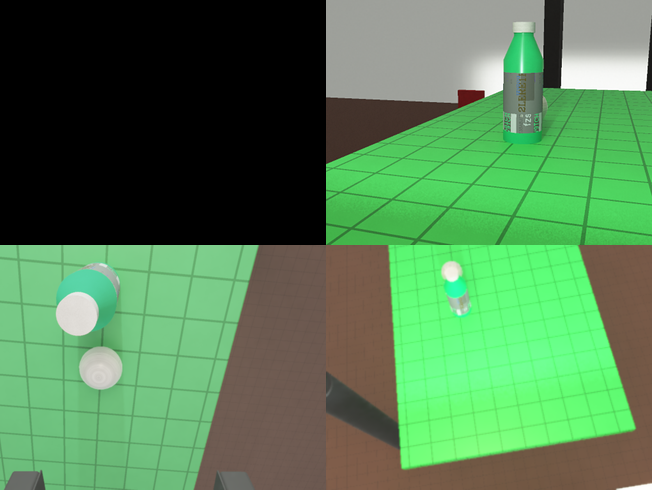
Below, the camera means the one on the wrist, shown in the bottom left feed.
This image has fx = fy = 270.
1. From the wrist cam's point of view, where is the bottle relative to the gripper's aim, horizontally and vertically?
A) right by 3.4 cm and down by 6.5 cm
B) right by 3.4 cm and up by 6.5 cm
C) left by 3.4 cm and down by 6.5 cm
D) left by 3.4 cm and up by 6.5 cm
D
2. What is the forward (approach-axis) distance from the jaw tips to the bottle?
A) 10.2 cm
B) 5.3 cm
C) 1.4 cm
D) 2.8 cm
A
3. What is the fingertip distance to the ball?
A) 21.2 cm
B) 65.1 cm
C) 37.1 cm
A
